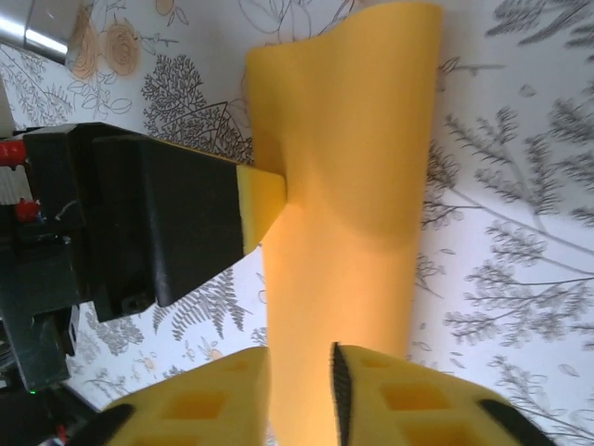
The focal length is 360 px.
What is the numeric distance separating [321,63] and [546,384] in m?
0.148

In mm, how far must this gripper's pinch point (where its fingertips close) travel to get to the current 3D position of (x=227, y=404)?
33

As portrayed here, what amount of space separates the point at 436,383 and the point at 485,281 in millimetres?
80

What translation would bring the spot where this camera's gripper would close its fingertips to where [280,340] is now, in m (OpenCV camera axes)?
(-0.011, 0.027, 0.099)

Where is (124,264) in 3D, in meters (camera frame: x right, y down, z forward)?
(-0.061, 0.015, 0.126)

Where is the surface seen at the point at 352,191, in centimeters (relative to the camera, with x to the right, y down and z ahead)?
(2.1, -1.2, 14.5)

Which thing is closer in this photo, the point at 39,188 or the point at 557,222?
the point at 39,188

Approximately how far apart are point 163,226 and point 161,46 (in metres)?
0.113

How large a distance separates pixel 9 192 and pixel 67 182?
0.51 inches

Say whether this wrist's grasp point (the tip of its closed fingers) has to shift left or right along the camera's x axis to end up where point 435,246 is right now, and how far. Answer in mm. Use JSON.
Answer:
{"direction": "right", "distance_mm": 52}

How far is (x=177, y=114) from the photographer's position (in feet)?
0.627

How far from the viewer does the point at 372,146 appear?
0.133 meters

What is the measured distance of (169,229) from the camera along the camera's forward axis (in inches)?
4.85

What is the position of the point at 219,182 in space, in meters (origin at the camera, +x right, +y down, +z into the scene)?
(-0.028, -0.014, 0.128)

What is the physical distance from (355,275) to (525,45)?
3.91 inches

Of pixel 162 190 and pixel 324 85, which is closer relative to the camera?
pixel 162 190

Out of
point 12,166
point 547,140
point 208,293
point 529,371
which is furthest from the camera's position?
point 208,293

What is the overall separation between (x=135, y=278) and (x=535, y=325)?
0.478 feet

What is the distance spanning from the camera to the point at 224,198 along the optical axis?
130 millimetres

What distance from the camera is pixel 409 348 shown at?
0.521 feet

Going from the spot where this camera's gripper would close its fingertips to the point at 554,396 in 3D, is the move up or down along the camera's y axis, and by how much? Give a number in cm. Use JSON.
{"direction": "down", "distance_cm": 2.9}

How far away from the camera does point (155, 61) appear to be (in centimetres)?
18.9

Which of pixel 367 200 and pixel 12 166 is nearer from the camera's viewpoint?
pixel 12 166

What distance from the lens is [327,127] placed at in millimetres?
144

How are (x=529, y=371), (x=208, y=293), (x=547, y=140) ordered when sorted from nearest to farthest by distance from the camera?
(x=547, y=140), (x=529, y=371), (x=208, y=293)

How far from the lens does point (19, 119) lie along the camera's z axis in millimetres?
276

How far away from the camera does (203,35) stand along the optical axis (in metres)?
0.169
